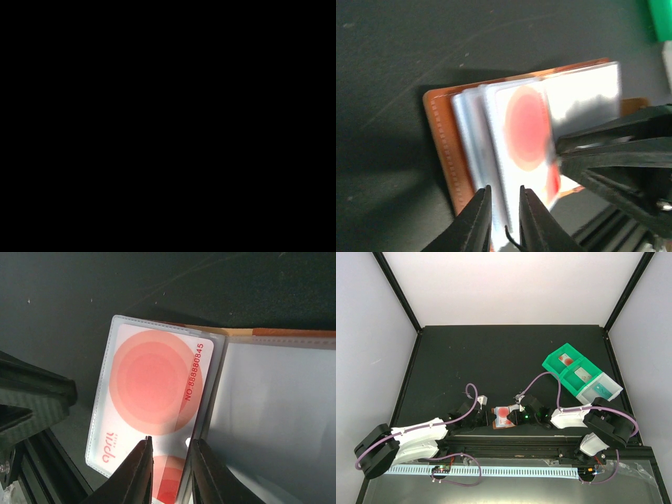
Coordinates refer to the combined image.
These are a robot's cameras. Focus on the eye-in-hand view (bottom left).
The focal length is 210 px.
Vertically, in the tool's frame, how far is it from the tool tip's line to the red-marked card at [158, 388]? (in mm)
Go 21 mm up.
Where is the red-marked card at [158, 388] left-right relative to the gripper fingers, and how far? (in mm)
Roughly 7 mm to the left for the red-marked card at [158, 388].
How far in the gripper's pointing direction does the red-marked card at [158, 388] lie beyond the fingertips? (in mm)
21 mm from the fingertips.
